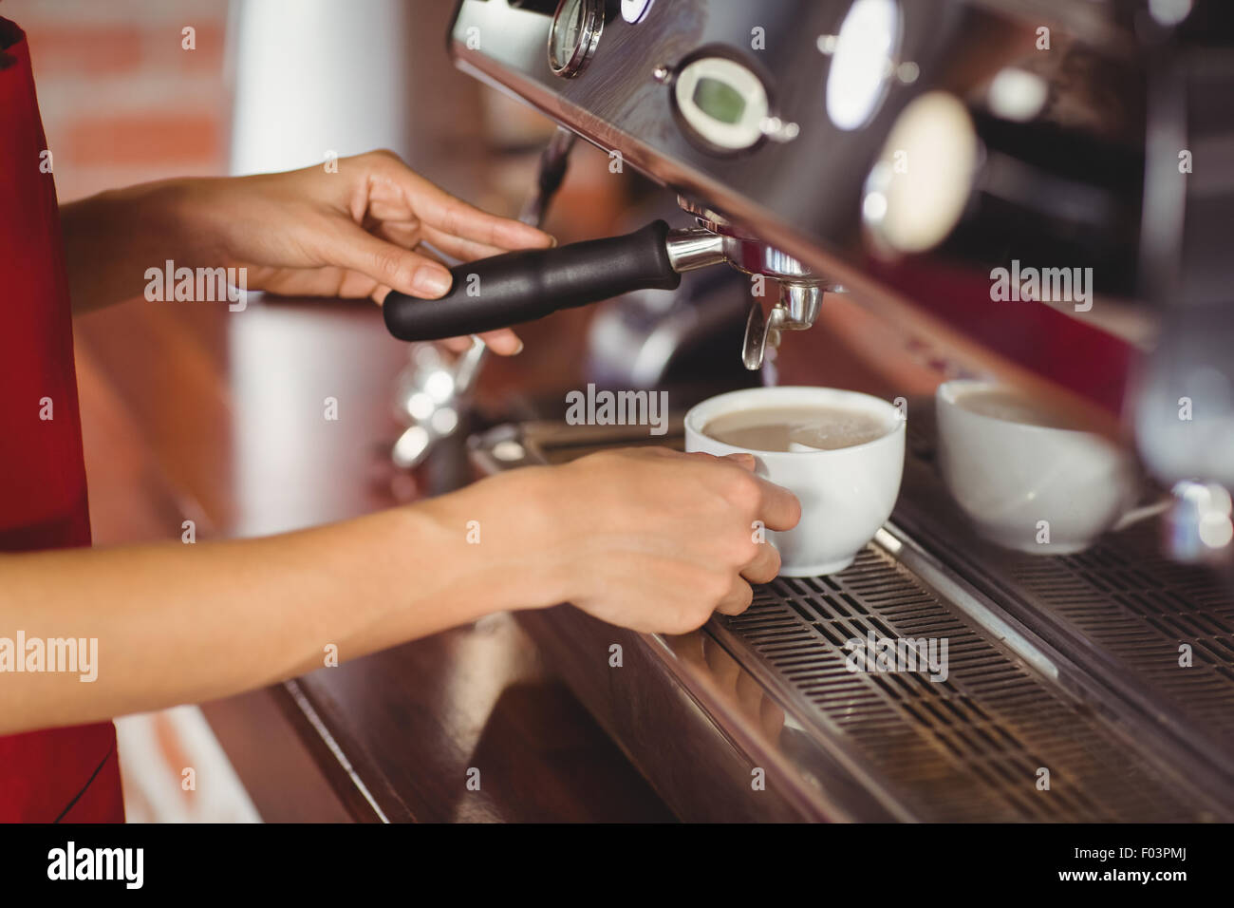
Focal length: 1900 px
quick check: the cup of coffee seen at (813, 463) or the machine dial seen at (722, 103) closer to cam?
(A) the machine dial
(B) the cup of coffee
A
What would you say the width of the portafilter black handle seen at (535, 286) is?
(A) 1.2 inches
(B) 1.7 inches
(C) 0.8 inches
A
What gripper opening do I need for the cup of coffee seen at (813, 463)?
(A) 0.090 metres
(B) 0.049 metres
A
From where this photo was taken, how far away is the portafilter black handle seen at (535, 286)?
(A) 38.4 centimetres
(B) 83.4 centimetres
B
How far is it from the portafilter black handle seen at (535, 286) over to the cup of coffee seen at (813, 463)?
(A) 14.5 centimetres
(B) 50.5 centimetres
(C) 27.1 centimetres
A
